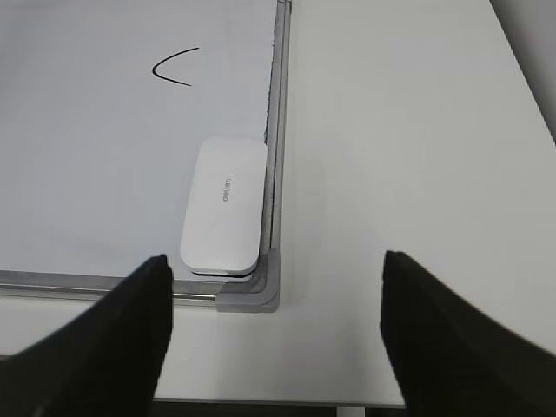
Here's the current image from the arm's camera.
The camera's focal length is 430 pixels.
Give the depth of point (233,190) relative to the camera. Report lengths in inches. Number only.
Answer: 14.2
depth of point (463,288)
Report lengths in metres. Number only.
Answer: 0.342
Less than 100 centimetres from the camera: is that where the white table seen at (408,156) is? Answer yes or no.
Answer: yes
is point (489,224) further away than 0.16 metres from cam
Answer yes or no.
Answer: yes
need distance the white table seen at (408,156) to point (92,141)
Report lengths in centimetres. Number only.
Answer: 30.7
